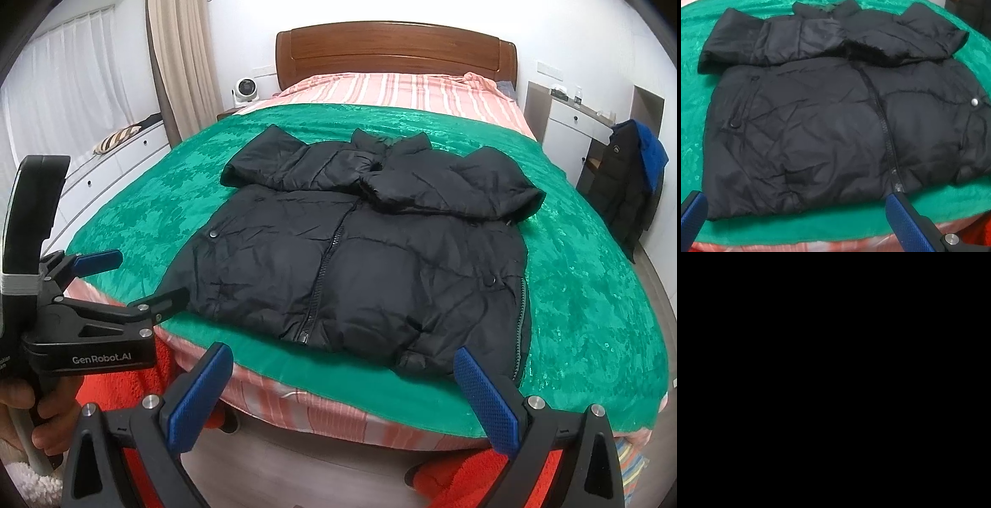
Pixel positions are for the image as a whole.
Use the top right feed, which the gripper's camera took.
Ranking the surface at (865, 193) and the black puffer jacket at (846, 118) by depth, the farther comes out as the black puffer jacket at (846, 118).
For the surface at (898, 6) versus the surface at (759, 162), closer to the camera is the surface at (759, 162).
Of the surface at (795, 184) and the surface at (804, 96), the one sitting further away is the surface at (804, 96).
The z-distance from the camera to the surface at (824, 228) is 23.2 cm.
The 3D distance between the black puffer jacket at (846, 118) and the surface at (824, 228) comes to 13.7 cm.
